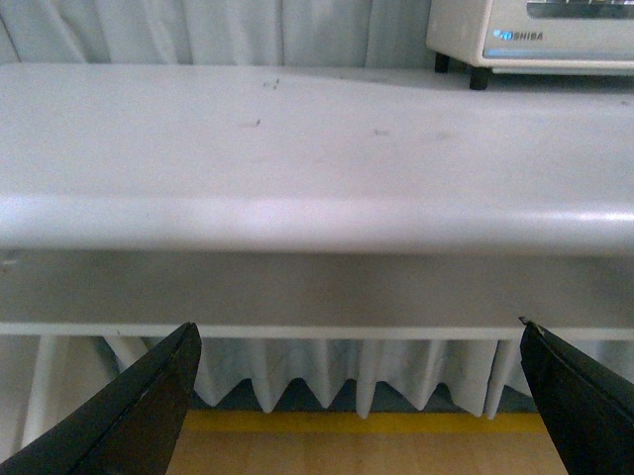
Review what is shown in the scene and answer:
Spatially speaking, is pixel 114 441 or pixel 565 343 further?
pixel 565 343

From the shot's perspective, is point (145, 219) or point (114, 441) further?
point (145, 219)

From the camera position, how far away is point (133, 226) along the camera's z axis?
0.686ft

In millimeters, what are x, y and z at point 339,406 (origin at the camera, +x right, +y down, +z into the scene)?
(53, 388, 938)

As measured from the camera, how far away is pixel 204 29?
0.535 meters

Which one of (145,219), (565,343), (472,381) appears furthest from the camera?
(472,381)

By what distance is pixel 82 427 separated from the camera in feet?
0.214

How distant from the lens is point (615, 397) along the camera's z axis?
0.071 m

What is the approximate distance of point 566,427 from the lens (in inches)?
3.24

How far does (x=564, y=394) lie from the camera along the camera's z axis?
3.25 inches

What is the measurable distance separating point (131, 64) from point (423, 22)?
0.409 m

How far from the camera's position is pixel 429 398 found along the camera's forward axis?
93.2 cm

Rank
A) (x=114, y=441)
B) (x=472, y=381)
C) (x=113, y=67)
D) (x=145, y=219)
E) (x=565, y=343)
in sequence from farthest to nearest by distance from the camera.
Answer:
(x=472, y=381) → (x=113, y=67) → (x=145, y=219) → (x=565, y=343) → (x=114, y=441)

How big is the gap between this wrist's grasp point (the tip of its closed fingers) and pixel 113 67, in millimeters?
598

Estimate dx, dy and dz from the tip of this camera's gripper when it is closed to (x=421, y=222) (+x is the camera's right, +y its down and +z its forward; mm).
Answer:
(46, -33, 108)

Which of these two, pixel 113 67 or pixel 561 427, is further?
pixel 113 67

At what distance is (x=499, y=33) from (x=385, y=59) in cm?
20.2

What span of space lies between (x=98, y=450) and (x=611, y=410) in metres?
0.089

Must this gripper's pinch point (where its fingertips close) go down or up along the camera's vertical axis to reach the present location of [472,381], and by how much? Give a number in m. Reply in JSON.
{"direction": "down", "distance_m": 0.270}

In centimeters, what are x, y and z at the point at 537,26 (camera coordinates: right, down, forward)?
(21.7, -21.4, 38.5)

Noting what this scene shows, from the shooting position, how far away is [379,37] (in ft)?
1.813

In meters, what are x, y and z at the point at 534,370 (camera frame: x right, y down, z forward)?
(0.051, 0.030, 0.092)

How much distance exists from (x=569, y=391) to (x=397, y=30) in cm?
56.0

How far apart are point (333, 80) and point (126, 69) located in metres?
0.288

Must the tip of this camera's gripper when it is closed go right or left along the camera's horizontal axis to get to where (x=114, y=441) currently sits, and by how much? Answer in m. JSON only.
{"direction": "left", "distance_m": 0.043}

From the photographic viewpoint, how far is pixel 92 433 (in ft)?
0.209

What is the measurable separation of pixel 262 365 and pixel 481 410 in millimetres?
491
